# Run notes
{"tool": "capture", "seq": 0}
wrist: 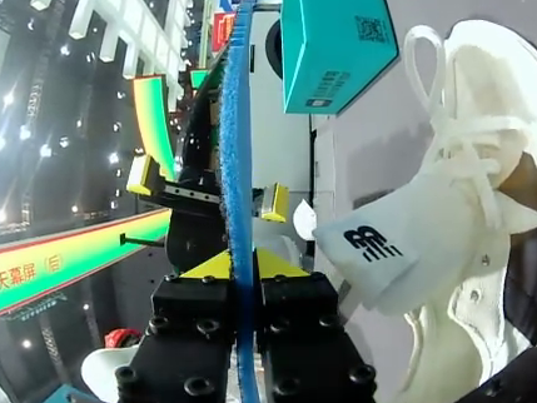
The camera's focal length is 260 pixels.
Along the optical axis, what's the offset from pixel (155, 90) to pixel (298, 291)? About -5.55 m
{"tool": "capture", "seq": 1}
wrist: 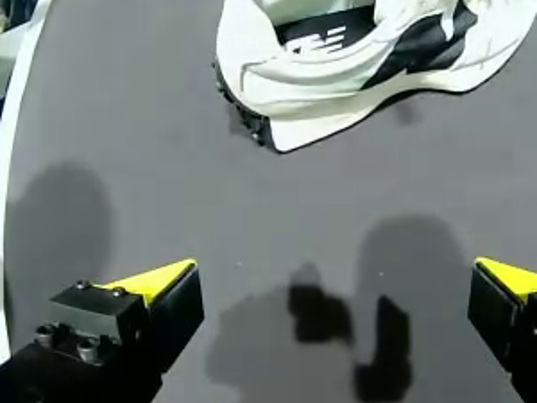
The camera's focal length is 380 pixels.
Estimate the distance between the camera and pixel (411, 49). About 0.22 m
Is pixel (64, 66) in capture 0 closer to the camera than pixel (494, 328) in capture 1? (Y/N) N
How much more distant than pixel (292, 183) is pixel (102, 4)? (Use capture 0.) About 1.21 m
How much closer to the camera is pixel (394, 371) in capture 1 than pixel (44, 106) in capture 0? 3.25 m
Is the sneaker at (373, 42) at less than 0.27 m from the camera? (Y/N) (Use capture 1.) Y
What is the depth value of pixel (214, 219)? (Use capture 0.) About 0.26 m
